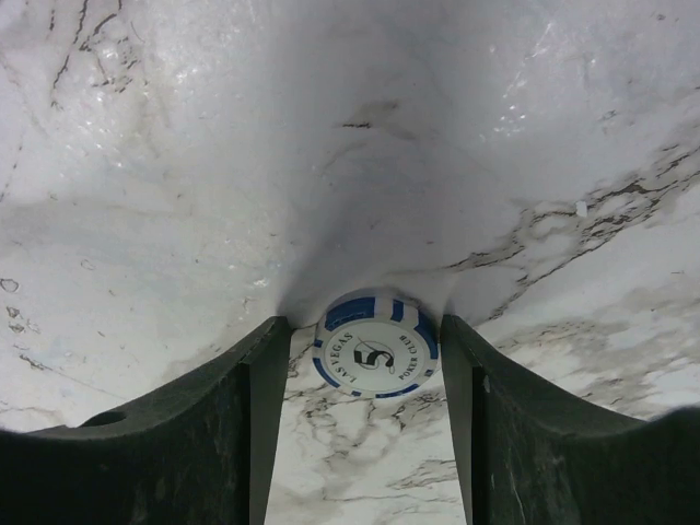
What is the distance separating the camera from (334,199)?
0.126 metres

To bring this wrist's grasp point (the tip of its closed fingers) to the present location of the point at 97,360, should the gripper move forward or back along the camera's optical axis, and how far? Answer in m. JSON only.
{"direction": "forward", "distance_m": 0.021}

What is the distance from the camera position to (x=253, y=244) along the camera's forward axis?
0.447 ft

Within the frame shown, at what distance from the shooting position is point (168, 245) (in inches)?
5.46

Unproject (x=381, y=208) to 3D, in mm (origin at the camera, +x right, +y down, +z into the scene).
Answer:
(8, -14, 126)

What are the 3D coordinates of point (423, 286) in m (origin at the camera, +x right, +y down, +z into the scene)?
(0.022, 0.007, 0.140)

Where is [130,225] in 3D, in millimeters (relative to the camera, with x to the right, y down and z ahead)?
(-61, -10, 136)

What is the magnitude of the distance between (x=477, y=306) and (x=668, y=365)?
7.3 centimetres

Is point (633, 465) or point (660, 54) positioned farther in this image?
point (660, 54)

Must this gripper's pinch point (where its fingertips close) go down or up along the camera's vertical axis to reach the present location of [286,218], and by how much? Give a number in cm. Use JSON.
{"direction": "up", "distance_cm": 3.2}

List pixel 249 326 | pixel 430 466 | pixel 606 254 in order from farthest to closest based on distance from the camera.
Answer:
pixel 430 466, pixel 249 326, pixel 606 254

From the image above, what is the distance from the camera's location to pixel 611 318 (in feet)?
0.467

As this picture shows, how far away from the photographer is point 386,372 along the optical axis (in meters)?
0.153

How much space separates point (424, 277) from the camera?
139mm

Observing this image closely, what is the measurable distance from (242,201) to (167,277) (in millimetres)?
37

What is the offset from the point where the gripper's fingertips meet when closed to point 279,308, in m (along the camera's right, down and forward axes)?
(-0.027, -0.005, 0.001)

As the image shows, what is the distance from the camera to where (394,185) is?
0.122 metres

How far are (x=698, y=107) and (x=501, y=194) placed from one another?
0.159 ft

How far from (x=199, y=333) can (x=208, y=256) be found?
0.106 ft

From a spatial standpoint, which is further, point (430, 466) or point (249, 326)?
point (430, 466)

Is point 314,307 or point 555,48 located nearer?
point 555,48

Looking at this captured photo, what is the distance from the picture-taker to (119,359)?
0.169 metres

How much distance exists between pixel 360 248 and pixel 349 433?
0.289 ft

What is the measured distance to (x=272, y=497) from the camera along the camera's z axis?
0.219m

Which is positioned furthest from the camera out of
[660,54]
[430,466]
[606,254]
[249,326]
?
[430,466]

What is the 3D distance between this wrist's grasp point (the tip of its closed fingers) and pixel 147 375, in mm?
83

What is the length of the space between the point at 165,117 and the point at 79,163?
0.093 feet
